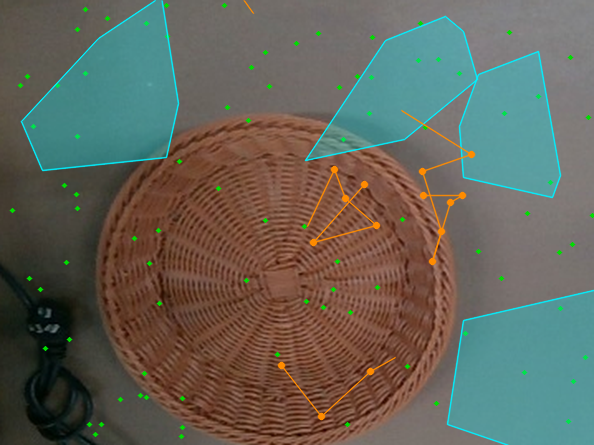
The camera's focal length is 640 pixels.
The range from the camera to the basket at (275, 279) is 22.6 inches.
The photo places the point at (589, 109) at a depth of 20.4 inches.
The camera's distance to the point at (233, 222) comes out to 22.3 inches.
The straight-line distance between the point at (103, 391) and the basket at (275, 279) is 8.3 inches.
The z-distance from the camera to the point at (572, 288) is 21.9 inches.
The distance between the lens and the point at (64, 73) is 22.1 inches.
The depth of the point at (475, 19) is 20.1 inches.
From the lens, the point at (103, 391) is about 25.0 inches away.
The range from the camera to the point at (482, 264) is 22.1 inches.
